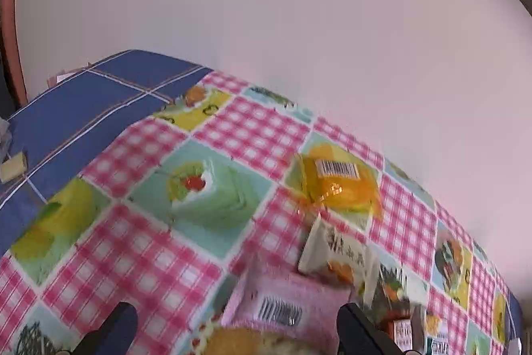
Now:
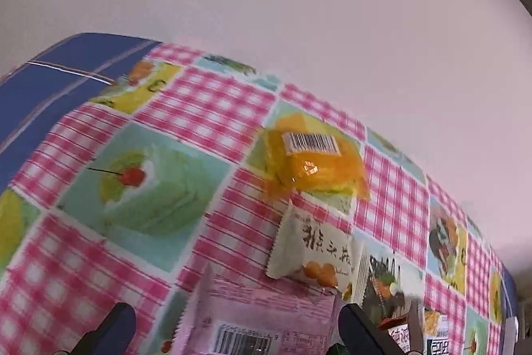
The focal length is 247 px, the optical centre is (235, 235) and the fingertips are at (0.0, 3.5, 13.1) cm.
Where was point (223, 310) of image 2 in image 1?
[267, 285]
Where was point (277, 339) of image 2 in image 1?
[306, 312]
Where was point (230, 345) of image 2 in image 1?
[271, 313]
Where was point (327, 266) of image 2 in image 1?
[346, 266]
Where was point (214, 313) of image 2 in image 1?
[260, 288]
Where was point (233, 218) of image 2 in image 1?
[274, 223]
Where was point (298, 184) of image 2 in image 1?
[326, 201]
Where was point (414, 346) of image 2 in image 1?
[415, 342]
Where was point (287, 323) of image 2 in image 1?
[314, 301]
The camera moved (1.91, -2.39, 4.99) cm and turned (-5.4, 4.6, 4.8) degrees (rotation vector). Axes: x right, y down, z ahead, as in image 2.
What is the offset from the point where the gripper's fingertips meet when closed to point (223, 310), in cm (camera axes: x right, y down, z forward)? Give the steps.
In image 1: (267, 285)
Lens distortion: small
With the camera's turn undone = (267, 285) rotated by (5.4, -4.6, -4.8) degrees = (250, 259)
Shift in y = 259 - 310 = -51 px
Pixels from centre = 259 - 235 = 24 px
Depth = (focal length * move down - pixels from centre * move ahead) / shift = (247 * (-2.39) - 24 * 4.99) / (-51) = (-590.33 - 119.76) / (-51) = -710.09 / (-51) = 13.9 cm
Right of the camera = (x - centre x) * depth / focal length = (223 - 235) * 13.9 / 247 = -0.7 cm
Down from the camera = (y - centre y) * depth / focal length = (310 - 235) * 13.9 / 247 = 4.2 cm
From the fingertips = (right, down, depth) - fingertips = (-0.7, 4.2, 13.9) - (0.0, 3.5, 13.1) = (-0.7, 0.7, 0.8) cm
Between the fingers? maybe
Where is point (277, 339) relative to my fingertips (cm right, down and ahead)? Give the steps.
In image 1: (306, 312)
Lens distortion: small
With the camera's turn undone = (306, 312) rotated by (5.4, -4.6, -4.8) degrees = (289, 281)
Shift in y = 281 - 339 = -58 px
Pixels from centre = 281 - 235 = 46 px
Depth = (focal length * move down - pixels from centre * move ahead) / shift = (247 * (-2.39) - 46 * 4.99) / (-58) = (-590.33 - 229.54) / (-58) = -819.87 / (-58) = 14.1 cm
Right of the camera: about 2.6 cm
Down from the camera: about 6.4 cm
From the fingertips = (right, down, depth) - fingertips = (2.6, 6.4, 14.1) - (0.0, 3.5, 13.1) = (2.6, 2.9, 1.0) cm
Between the fingers? no
